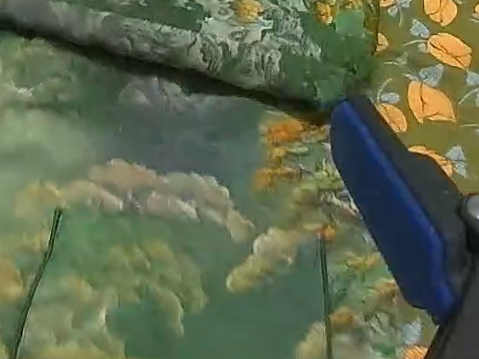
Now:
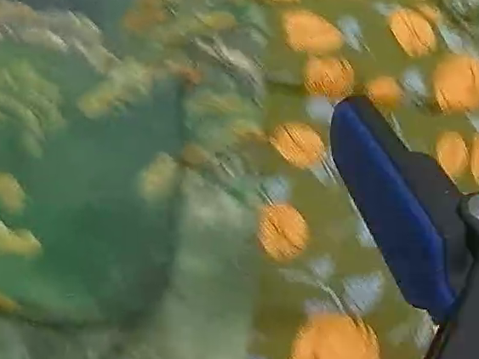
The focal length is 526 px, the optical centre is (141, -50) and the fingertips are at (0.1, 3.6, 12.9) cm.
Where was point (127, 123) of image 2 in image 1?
[273, 295]
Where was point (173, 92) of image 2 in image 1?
[316, 256]
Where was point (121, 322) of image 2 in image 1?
out of view
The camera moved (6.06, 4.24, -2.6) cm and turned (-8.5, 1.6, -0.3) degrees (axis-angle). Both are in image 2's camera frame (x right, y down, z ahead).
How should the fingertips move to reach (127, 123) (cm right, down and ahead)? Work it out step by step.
In image 1: (273, 295)
Lens distortion: too large to triangulate
Depth ≈ 24.6 cm
Right of the camera ≈ -0.7 cm
Down from the camera ≈ 8.4 cm
Offset = (right, down, depth) - fingertips = (-0.7, 8.4, 24.6) - (0.1, 3.6, 12.9) = (-0.8, 4.8, 11.7) cm
Between the fingers? no
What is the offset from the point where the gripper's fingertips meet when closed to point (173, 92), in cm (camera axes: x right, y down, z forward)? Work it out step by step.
In image 1: (316, 256)
Lens distortion: too large to triangulate
Depth ≈ 26.3 cm
Right of the camera ≈ 1.6 cm
Down from the camera ≈ 7.3 cm
Offset = (right, down, depth) - fingertips = (1.6, 7.3, 26.3) - (0.1, 3.6, 12.9) = (1.5, 3.7, 13.4) cm
Between the fingers? no
